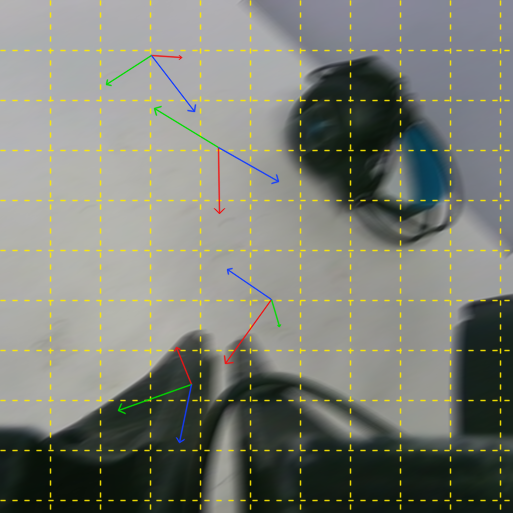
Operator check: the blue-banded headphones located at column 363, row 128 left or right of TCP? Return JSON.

{"result": "right"}

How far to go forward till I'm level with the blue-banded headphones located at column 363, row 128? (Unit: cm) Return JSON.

{"result_cm": 36.5}

